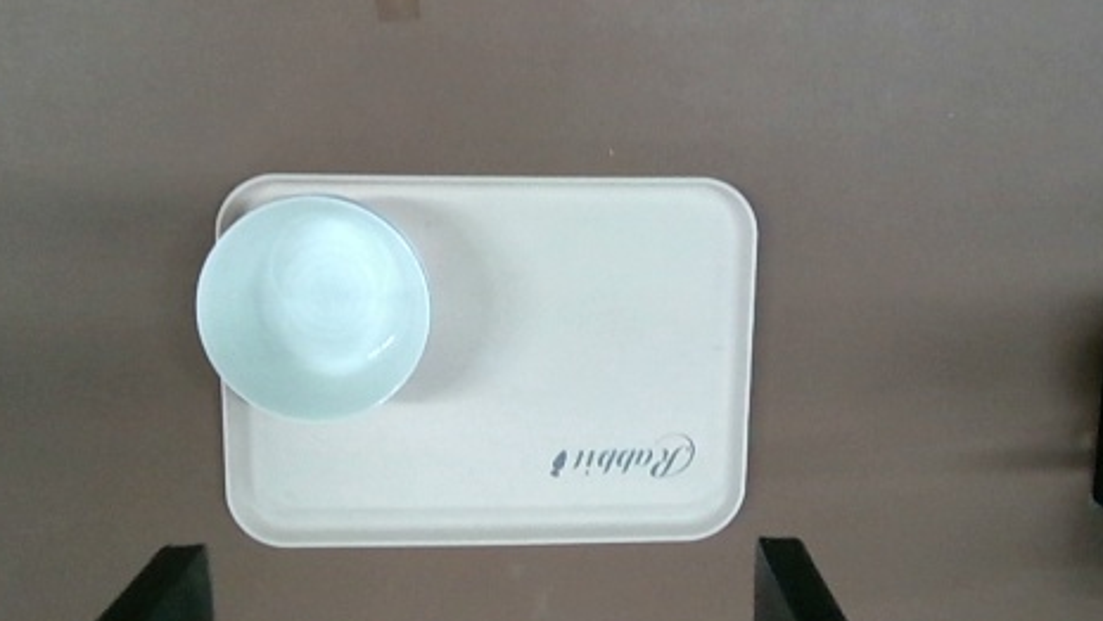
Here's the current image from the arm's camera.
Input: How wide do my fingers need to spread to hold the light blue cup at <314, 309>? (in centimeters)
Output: That'd be about 11.9cm.
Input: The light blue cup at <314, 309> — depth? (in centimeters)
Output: Looks like 51.3cm.
